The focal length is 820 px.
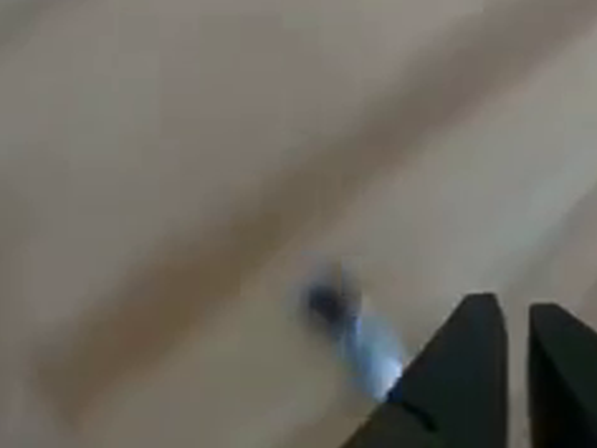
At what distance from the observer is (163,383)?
174 mm

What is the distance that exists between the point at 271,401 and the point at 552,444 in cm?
9.4

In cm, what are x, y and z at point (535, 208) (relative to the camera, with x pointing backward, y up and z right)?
(-17.2, 0.3, 5.1)

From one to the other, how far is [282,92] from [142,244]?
0.04 m

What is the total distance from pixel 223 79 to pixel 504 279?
2.87 inches

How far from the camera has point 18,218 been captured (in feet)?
0.58

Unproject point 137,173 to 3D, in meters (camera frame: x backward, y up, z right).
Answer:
(-0.176, 0.011, -0.032)

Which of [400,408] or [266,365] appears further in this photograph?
[266,365]

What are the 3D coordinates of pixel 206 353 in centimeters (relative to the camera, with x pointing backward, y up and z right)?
(-17.4, -2.6, -1.8)

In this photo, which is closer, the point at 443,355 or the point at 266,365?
the point at 443,355

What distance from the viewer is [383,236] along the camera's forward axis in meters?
0.17

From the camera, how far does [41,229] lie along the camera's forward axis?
17.7cm

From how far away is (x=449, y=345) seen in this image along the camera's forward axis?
8.7cm

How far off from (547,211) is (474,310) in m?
0.08

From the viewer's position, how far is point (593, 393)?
0.07 metres

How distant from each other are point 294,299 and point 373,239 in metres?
0.02

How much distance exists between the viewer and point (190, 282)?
0.574ft

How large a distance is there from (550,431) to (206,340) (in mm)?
100

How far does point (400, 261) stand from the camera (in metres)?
0.17

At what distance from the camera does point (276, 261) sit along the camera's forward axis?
0.17m
